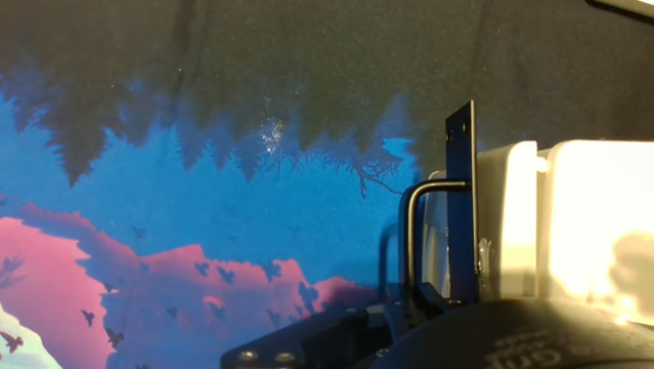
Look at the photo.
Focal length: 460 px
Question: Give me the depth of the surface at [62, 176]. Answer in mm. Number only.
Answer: 364

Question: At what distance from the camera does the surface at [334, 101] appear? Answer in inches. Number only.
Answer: 14.7

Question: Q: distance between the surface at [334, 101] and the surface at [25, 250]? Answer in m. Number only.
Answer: 0.267

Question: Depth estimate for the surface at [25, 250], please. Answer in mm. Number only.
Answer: 361

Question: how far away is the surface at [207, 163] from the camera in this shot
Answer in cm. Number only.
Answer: 36.9

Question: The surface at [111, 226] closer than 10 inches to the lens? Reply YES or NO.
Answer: NO

